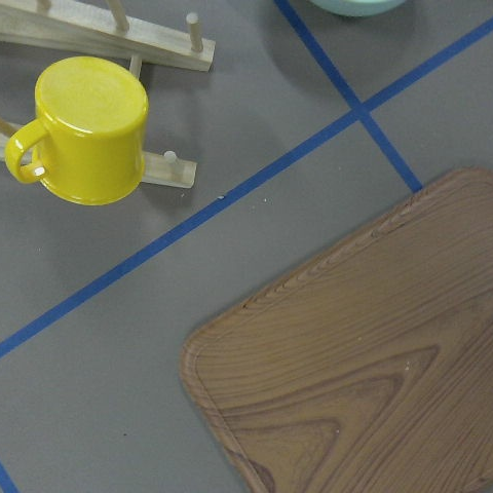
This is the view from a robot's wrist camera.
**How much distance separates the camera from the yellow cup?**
Approx. 10.7 inches.

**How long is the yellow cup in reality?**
Approx. 3.6 inches.

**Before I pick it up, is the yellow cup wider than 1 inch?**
Yep.

